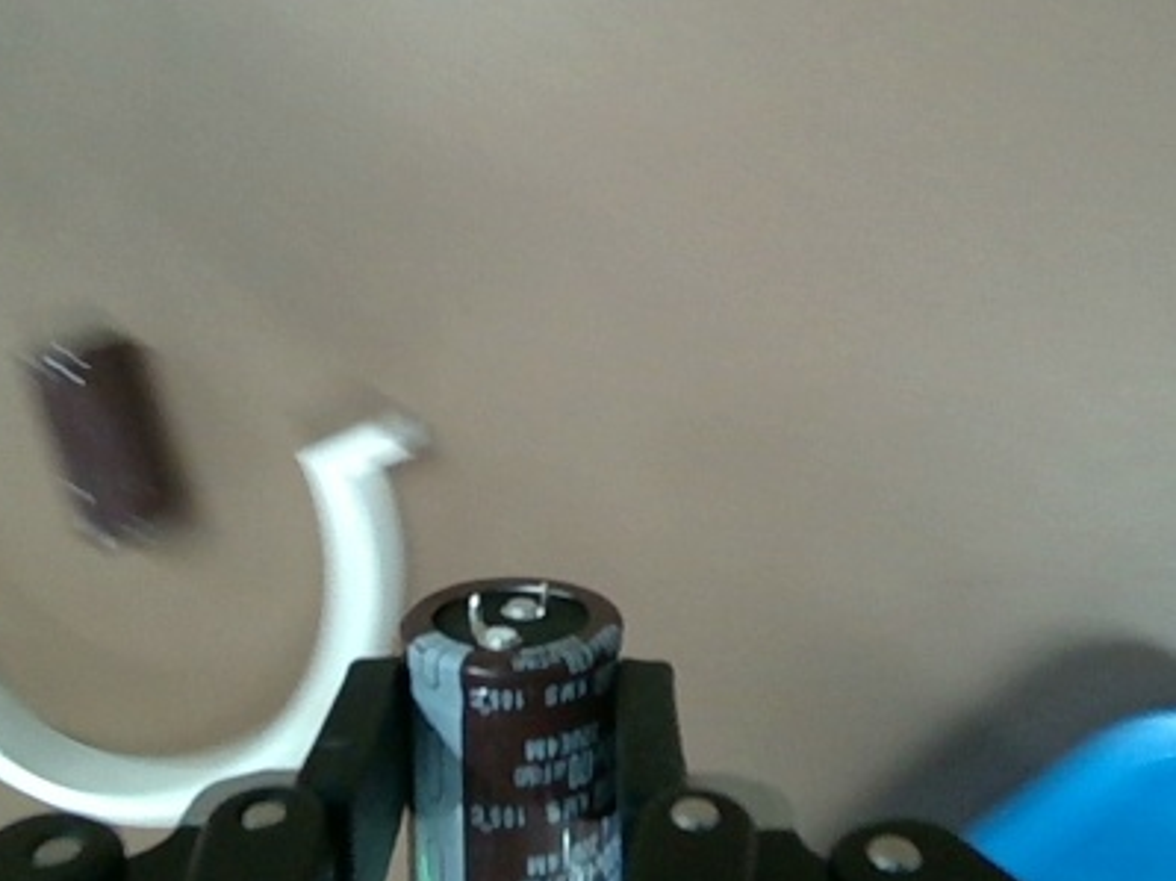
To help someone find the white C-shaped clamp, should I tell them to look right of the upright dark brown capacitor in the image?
No.

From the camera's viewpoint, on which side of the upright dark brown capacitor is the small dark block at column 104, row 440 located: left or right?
Left.

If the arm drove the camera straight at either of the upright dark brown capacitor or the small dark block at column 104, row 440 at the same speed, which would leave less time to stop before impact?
The upright dark brown capacitor.

